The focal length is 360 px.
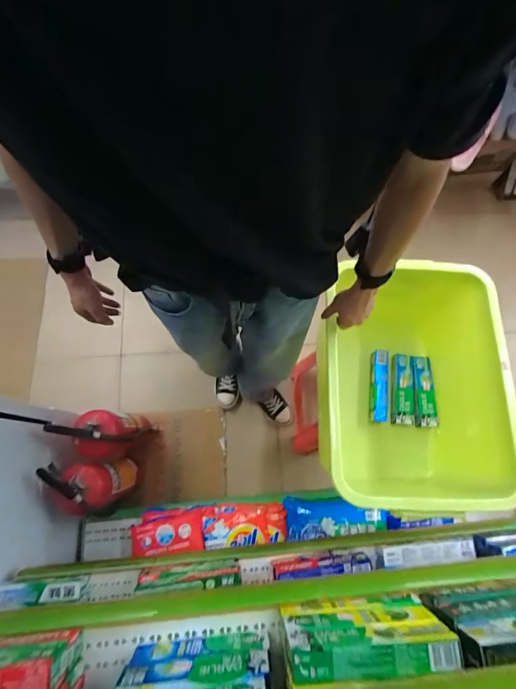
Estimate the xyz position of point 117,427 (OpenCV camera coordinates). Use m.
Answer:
(-0.386, 0.229, 0.988)

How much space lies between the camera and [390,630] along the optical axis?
0.43 meters

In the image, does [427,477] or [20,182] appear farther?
[427,477]

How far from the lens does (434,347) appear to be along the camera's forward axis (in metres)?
0.87

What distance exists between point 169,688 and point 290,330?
54.2cm

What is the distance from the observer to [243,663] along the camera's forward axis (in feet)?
1.49

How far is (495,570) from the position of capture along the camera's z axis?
23.97 inches

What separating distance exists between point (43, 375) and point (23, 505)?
68.7cm

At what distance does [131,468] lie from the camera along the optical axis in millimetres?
1194

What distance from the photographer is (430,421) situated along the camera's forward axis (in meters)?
0.92

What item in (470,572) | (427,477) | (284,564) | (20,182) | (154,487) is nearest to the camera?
(20,182)

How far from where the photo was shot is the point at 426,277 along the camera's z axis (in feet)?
2.82

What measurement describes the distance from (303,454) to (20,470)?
0.90 meters

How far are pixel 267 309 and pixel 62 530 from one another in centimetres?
92.4

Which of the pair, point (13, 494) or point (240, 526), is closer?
point (13, 494)

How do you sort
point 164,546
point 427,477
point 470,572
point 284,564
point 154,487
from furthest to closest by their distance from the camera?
point 154,487 > point 164,546 > point 427,477 > point 284,564 > point 470,572

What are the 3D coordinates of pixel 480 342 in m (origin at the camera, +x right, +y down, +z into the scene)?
(0.482, -0.004, 0.777)

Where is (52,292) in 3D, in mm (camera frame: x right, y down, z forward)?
(-863, -218, 1505)

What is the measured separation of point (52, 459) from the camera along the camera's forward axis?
96.6 cm

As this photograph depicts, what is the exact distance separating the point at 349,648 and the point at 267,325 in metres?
0.45

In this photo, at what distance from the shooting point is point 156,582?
0.71m

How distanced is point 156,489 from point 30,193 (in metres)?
1.07

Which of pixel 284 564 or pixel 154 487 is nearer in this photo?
pixel 284 564
